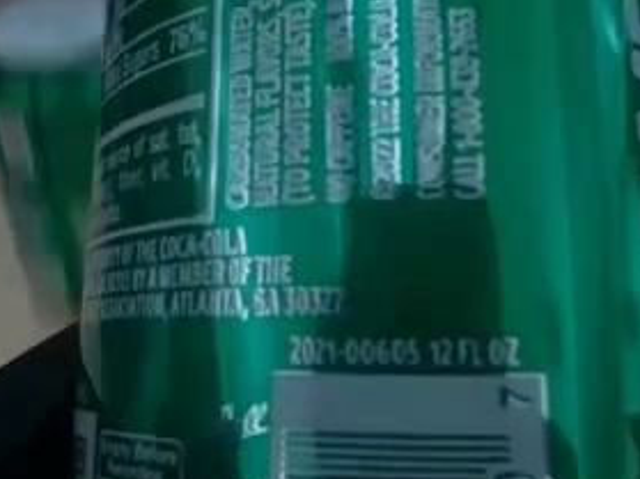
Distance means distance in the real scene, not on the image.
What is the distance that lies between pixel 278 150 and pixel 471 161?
0.016 meters

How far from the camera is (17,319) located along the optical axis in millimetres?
313

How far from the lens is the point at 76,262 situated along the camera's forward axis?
11.42 inches

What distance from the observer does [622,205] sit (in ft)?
0.203

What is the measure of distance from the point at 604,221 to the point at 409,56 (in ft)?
0.068

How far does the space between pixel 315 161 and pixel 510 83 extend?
0.017m

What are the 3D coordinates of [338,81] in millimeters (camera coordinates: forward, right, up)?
(62, 1, 13)

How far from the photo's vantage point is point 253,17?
0.212ft

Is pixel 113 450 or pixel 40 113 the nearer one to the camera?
pixel 113 450

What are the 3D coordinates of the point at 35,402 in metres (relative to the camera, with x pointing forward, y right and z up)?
(0.071, -0.027, -0.015)

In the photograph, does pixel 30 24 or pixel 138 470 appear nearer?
pixel 138 470

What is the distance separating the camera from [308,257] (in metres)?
0.060

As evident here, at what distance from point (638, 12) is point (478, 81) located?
16mm

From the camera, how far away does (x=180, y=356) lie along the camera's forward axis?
0.204ft

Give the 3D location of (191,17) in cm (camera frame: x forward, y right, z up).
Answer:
(6.7, -1.2, 2.1)

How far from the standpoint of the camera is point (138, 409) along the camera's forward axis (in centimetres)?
6.4

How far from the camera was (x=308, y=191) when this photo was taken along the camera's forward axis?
6.1 centimetres

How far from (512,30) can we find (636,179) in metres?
0.016

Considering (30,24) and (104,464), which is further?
(30,24)

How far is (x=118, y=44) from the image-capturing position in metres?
0.076
